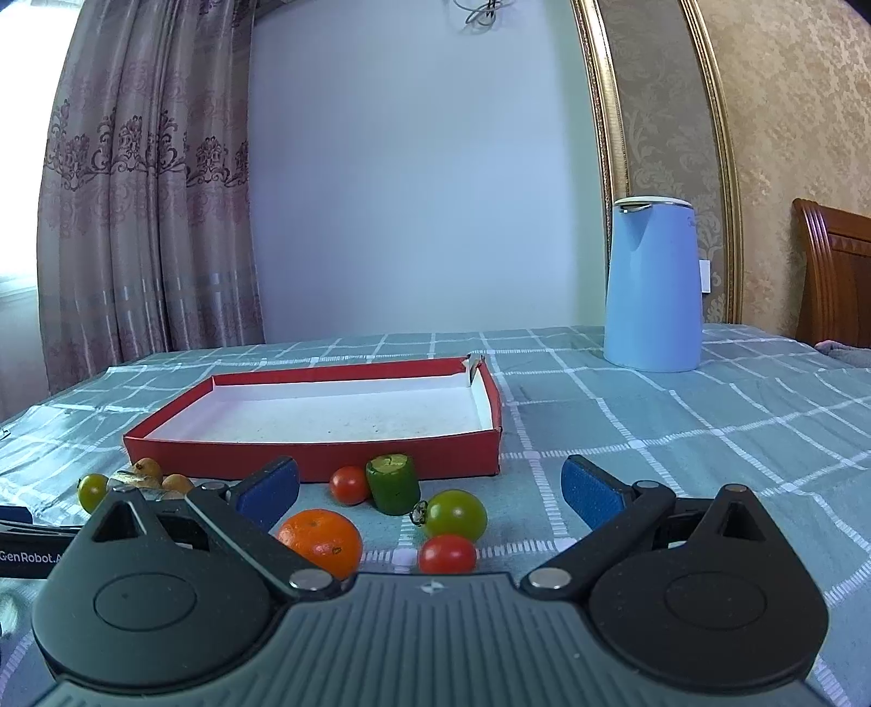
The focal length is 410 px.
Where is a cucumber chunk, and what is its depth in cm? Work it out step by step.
Pixel: (393, 483)
Opposite edges: (370, 490), (417, 479)
Apparent span = √((417 - 370)² + (490 - 479)²) = 48 px
Actual span ≈ 3.0 cm
Distance = focal length × actual span / apparent span = 410 × 3.0 / 48 = 25.6 cm
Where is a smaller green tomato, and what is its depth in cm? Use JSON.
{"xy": [455, 514], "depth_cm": 19.6}
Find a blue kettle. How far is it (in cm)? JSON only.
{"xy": [654, 283], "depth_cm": 45.8}
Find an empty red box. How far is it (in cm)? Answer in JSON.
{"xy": [327, 452], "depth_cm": 26.5}
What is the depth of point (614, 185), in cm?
91.0
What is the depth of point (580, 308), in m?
1.133
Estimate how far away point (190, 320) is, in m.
1.111
